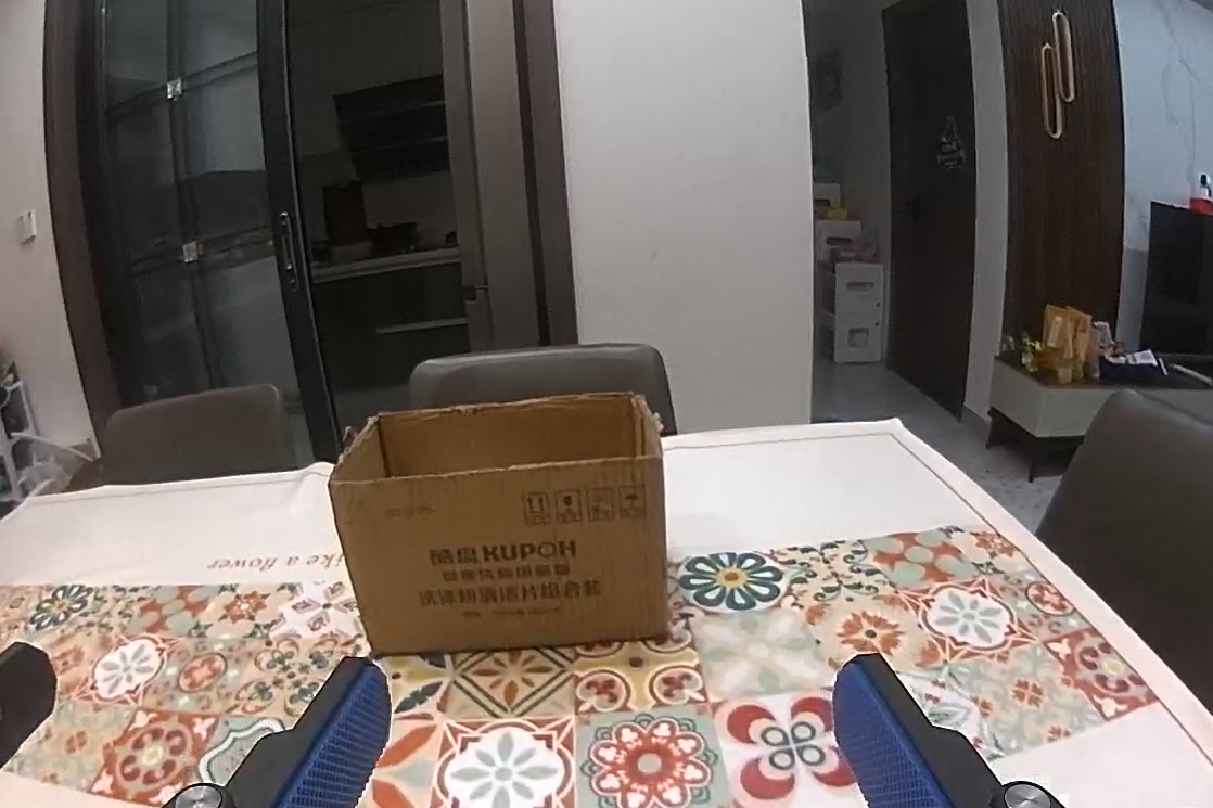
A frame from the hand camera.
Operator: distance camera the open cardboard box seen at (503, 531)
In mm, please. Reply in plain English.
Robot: From the lens, the open cardboard box seen at (503, 531) is about 451 millimeters away.
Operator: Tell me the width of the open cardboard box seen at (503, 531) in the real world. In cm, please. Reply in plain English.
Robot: Width-wise, the open cardboard box seen at (503, 531) comes in at 22.9 centimeters.
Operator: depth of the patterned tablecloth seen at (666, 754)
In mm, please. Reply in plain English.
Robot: In camera coordinates, the patterned tablecloth seen at (666, 754) has a depth of 396 millimeters.
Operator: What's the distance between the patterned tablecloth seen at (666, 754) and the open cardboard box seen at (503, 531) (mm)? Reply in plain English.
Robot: The Euclidean distance from the patterned tablecloth seen at (666, 754) to the open cardboard box seen at (503, 531) measures 183 millimeters.
